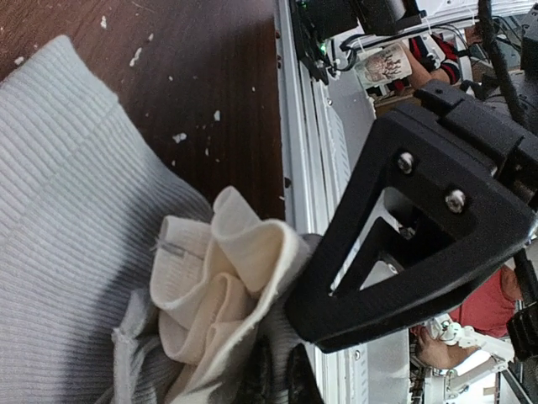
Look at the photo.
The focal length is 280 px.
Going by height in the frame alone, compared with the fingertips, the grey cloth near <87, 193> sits higher.
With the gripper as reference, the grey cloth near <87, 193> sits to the left.
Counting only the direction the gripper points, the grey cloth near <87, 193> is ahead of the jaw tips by 0.2 in.
